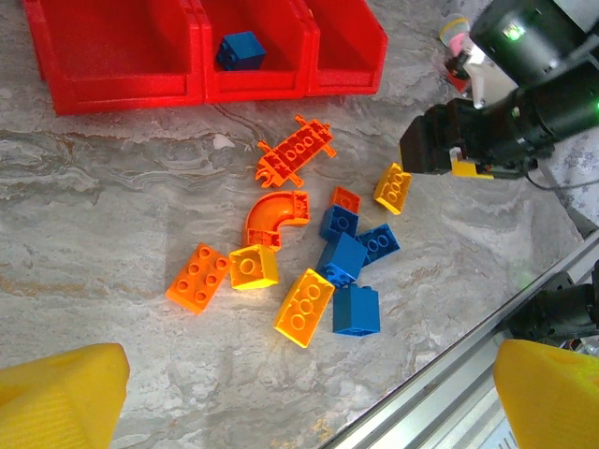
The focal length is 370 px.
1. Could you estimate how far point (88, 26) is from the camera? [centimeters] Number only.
34.9
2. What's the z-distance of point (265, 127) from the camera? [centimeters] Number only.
40.6
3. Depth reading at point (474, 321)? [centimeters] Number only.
43.9
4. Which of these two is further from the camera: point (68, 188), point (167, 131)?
point (167, 131)
